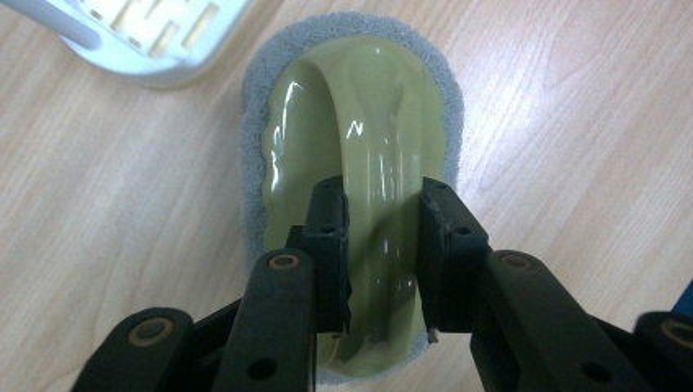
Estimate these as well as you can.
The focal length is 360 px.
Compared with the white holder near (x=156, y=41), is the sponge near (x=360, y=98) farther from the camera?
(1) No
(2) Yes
1

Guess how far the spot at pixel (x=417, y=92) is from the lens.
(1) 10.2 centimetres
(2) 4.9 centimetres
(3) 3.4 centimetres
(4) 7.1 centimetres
1

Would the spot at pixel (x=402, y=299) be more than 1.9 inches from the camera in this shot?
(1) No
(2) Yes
2

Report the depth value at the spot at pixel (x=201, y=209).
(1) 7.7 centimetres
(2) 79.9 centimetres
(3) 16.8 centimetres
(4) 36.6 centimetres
3

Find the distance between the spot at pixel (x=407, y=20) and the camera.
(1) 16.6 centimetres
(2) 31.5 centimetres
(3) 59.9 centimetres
1

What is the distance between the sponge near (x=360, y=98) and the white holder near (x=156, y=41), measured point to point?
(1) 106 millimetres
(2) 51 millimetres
1

